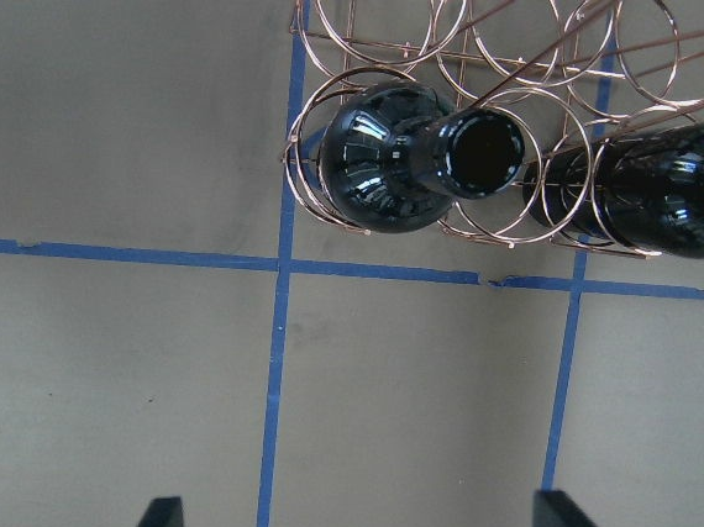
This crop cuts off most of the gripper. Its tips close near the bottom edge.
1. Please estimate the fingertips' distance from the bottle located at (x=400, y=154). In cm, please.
14.0 cm
